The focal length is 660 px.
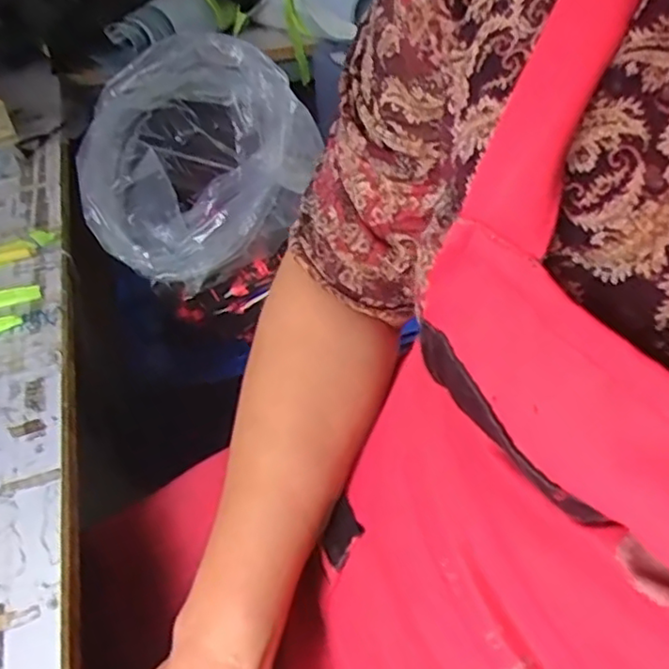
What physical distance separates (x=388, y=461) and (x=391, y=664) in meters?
0.09

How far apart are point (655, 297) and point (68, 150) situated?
822mm

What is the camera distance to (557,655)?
8.88 inches

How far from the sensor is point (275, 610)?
0.32 metres

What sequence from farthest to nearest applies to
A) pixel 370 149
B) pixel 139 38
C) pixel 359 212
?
pixel 139 38, pixel 359 212, pixel 370 149

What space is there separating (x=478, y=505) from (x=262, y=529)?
128 millimetres

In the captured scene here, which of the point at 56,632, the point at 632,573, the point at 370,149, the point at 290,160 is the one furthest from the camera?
the point at 290,160

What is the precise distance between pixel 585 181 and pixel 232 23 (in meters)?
1.33

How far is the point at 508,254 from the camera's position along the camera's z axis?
0.19 metres

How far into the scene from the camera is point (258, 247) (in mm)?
703

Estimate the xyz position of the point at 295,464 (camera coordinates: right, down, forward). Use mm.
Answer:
(-21, 69, 348)

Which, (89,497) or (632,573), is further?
(89,497)

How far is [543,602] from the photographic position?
0.23 meters

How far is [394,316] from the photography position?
37.6cm

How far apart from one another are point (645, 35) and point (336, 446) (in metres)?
0.24

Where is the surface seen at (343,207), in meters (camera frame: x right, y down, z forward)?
(0.004, -0.063, 0.324)

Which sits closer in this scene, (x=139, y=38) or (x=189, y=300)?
(x=189, y=300)

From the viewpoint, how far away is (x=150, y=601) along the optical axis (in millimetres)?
446

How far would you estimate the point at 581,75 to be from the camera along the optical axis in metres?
0.17

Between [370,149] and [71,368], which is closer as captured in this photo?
[370,149]

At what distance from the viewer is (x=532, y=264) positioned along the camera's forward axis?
186mm

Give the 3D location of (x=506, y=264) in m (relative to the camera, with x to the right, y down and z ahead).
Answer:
(0.051, -0.021, 0.196)

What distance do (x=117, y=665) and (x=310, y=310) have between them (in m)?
0.26
